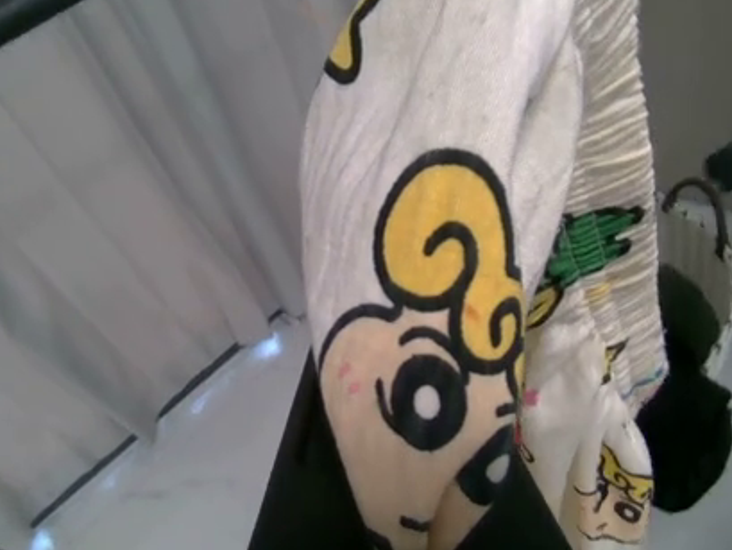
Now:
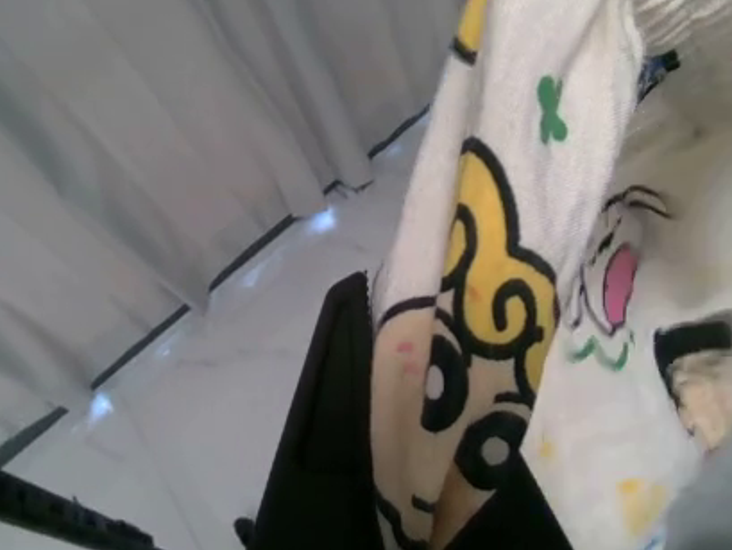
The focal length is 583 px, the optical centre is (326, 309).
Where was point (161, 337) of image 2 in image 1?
[107, 469]
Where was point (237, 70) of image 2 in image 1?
[185, 216]
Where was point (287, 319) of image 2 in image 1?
[235, 447]
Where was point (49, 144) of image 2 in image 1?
[2, 288]
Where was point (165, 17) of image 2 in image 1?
[119, 172]
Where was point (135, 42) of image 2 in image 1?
[90, 194]
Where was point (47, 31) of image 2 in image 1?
[7, 188]
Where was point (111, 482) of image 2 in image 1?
out of view
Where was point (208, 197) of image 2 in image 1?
[157, 330]
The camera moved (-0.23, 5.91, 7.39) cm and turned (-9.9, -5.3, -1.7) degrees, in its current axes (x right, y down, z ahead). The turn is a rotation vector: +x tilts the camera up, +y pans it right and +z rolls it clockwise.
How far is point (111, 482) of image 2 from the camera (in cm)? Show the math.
In image 1: out of view, so can't triangulate
Depth by eye ≈ 134.8 cm
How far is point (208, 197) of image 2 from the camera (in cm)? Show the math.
In image 1: (157, 330)
Lens distortion: small
With the camera's turn undone = (157, 330) rotated by (9.9, 5.3, 1.7) degrees = (214, 225)
Shift in y = 225 − 197 = 28 px
Pixels from centre = 225 − 309 = -84 px
Depth = (focal length × move down − pixels from centre × move ahead) / shift = (583 × 5.91 − (-84) × 7.39) / 28 = (3445.53 − (-620.76)) / 28 = 4066.29 / 28 = 145.2 cm
